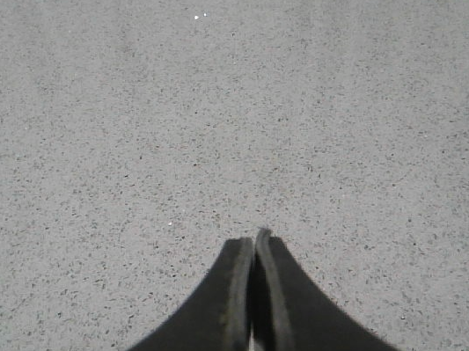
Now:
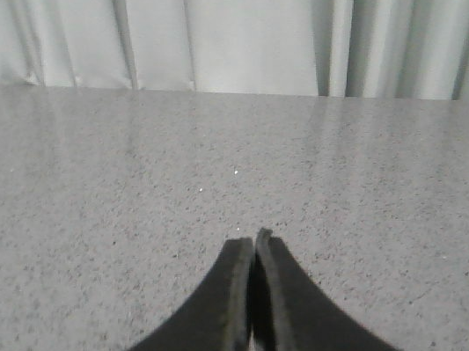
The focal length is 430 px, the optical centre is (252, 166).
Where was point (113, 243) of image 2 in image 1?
[140, 156]
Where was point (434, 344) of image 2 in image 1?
[411, 218]
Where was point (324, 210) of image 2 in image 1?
[320, 98]
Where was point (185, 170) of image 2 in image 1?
[185, 66]
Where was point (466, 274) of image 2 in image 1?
[444, 150]
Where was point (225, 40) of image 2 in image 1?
out of view
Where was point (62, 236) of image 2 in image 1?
[94, 154]
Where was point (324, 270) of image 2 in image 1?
[322, 162]
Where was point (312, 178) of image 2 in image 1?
[308, 60]
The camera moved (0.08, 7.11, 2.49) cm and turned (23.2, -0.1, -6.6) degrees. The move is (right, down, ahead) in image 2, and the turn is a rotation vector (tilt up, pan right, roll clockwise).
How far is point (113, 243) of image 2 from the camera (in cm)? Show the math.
Same point in image 1: (140, 156)
Lens distortion: small
With the camera's turn undone = (140, 156) rotated by (-23.2, 0.1, 6.6) degrees = (124, 324)
Disparity in y = 324 − 243 = 81 px
Pixels from centre = 324 − 166 = 158 px
Depth = (focal length × move down − pixels from centre × move ahead) ÷ disparity = (430 × 7.11 − 158 × 2.49) ÷ 81 = (3057.3 − 393.42) ÷ 81 = 2663.88 ÷ 81 = 32.9 cm
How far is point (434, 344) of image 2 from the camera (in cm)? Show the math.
Same point in image 1: (411, 218)
Lens distortion: small
With the camera's turn undone = (411, 218) rotated by (-23.2, 0.1, 6.6) degrees = (418, 438)
Disparity in y = 438 − 344 = 94 px
Pixels from centre = 438 − 166 = 272 px
Depth = (focal length × move down − pixels from centre × move ahead) ÷ disparity = (430 × 7.11 − 272 × 2.49) ÷ 94 = (3057.3 − 677.28) ÷ 94 = 2380.02 ÷ 94 = 25.3 cm
